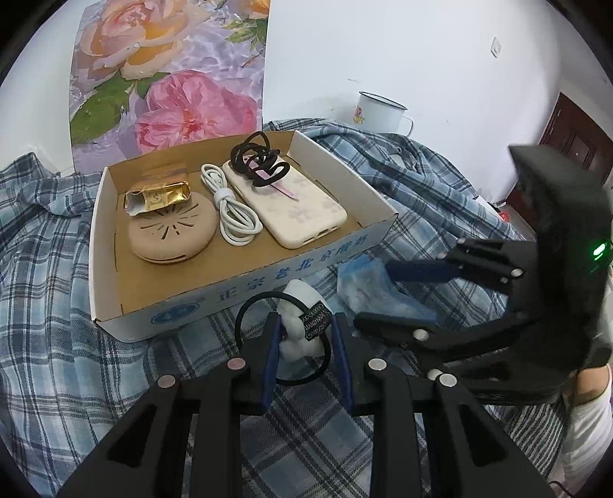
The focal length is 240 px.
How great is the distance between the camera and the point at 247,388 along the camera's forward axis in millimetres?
70

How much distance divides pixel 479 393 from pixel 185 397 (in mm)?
119

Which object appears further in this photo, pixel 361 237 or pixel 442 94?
pixel 442 94

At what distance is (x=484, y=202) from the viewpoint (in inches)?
15.07

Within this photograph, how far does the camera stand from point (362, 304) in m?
0.164

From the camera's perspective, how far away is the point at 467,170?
1070 millimetres

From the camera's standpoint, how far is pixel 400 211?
0.248m

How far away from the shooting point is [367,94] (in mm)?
417

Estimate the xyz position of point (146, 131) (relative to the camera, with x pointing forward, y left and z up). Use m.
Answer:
(0.230, 0.217, 0.172)

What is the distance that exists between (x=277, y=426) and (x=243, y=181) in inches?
8.48

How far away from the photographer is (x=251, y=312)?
0.514ft

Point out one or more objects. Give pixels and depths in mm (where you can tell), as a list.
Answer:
- white plush hair tie [297,307]
- floral panel [169,77]
- coiled white cable [234,211]
- pale phone case [299,207]: 212 mm
- round tan case [169,238]: 158 mm
- gold wrapper [157,199]: 154 mm

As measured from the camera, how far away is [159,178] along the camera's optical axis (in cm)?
16.7

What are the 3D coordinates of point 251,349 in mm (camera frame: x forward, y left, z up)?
(91, 23, -38)

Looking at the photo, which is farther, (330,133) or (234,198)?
(330,133)

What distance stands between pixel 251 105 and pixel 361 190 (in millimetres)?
213

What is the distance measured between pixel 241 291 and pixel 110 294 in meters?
0.094

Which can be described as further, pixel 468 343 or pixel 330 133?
pixel 330 133
